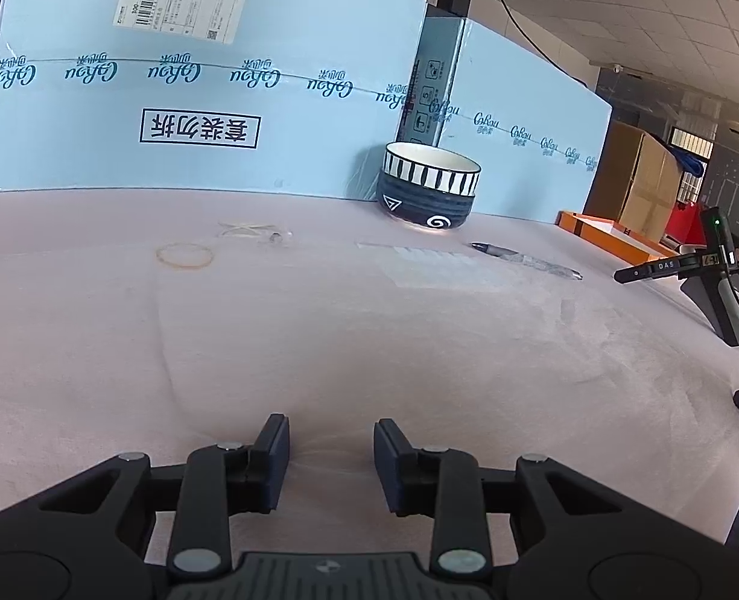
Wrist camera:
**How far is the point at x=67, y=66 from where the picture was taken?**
32.9 cm

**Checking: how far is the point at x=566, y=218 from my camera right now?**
82.4 cm

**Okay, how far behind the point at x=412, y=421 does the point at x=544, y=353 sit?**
9.7 cm

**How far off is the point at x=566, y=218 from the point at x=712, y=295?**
37.9 cm

